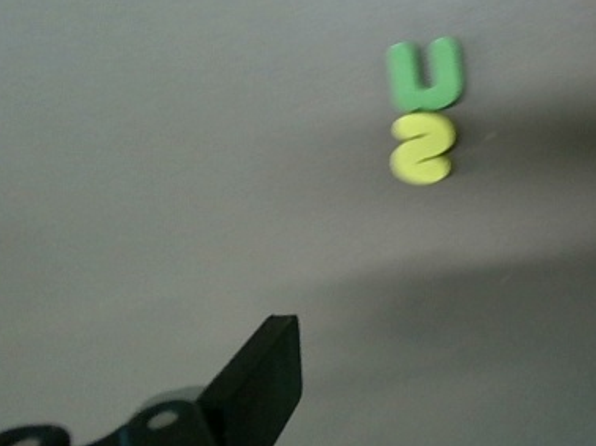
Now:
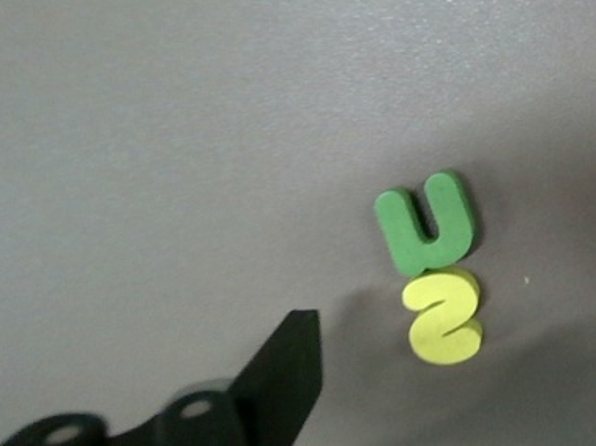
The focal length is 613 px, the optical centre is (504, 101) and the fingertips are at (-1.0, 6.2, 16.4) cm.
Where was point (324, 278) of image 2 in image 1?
[332, 101]
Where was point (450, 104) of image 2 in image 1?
out of view
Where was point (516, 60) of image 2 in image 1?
out of view
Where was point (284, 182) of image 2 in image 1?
[314, 19]
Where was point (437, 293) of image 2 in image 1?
[421, 129]
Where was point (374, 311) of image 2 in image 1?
[367, 134]
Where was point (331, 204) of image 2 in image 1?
[351, 44]
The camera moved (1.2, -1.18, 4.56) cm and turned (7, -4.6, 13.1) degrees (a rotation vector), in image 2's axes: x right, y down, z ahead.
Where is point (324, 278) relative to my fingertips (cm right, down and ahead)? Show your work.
Match in image 1: (332, 101)
Lens distortion: small
With the camera's turn undone = (332, 101) rotated by (-7, 4.6, -13.1) degrees = (395, 208)
Disparity in x = 395 - 324 = 71 px
Pixels from centre = 395 - 504 = -109 px
Depth = (focal length * move right - pixels from centre * move ahead) / disparity = (613 * 1.2 - (-109) * 4.56) / 71 = (735.6 - (-497.04)) / 71 = 1232.64 / 71 = 17.4 cm
Right of the camera = (x - centre x) * depth / focal length = (324 - 504) * 17.4 / 613 = -5.1 cm
Down from the camera = (y - centre y) * depth / focal length = (278 - 101) * 17.4 / 613 = 5.0 cm
From the fingertips = (right, down, depth) - fingertips = (-5.1, 5.0, 17.4) - (-1.0, 6.2, 16.4) = (-4.1, -1.2, 1.0) cm
Between the fingers? maybe
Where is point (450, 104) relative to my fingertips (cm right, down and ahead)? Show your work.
Match in image 1: out of view, so can't triangulate
Depth by eye: about 16.7 cm
Right of the camera = (x - centre x) * depth / focal length = (450 - 504) * 16.7 / 613 = -1.5 cm
Down from the camera = (y - centre y) * depth / focal length = (104 - 101) * 16.7 / 613 = 0.1 cm
From the fingertips = (right, down, depth) - fingertips = (-1.5, 0.1, 16.7) - (-1.0, 6.2, 16.4) = (-0.5, -6.1, 0.3) cm
Between the fingers? no
